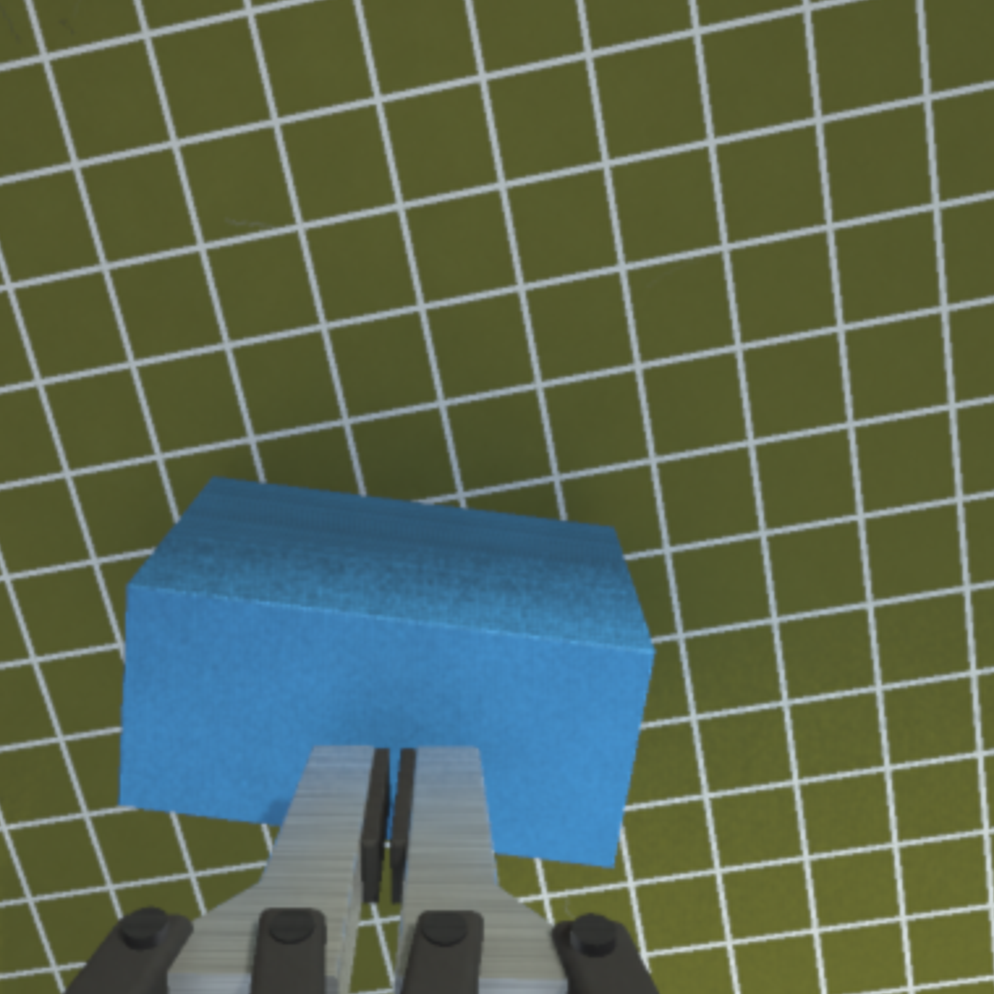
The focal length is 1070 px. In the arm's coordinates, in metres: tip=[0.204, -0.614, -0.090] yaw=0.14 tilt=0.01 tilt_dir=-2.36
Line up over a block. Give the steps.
Block: pixel (385, 657)
Spot straight below the gripper: (400, 745)
Error right in the image: about -0.002 m
Error up in the image: about 0.013 m
Image right, in the arm's axes = (cos(yaw), sin(yaw)) = (cos(0.14), sin(0.14)) = (0.990, 0.140)
Image up, in the arm's axes = (-sin(yaw), cos(yaw)) = (-0.140, 0.990)
Move = error right * image right + error up * image up = -0.002 * (0.990, 0.140) + 0.013 * (-0.140, 0.990) = (-0.004, 0.013) m
Goal = tip + move = (0.204, -0.614) + (-0.004, 0.013) = (0.200, -0.601) m
Length of the move = sqrt((-0.004)^2 + 0.013^2) = 0.014 m
Lined up before moving (within 0.02 m)? 0.014 < 0.02, so yes
